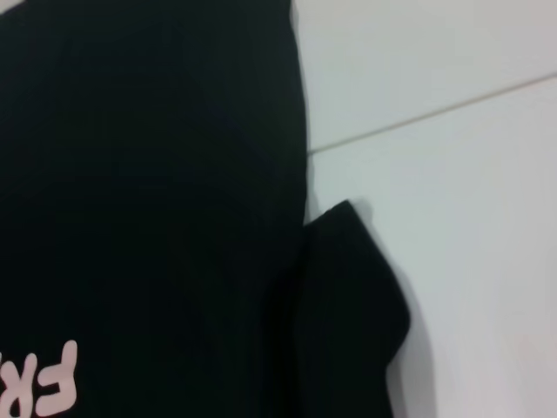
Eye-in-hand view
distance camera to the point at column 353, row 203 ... 32 centimeters.
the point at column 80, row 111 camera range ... 48 centimeters.
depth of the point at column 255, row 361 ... 30 centimeters.
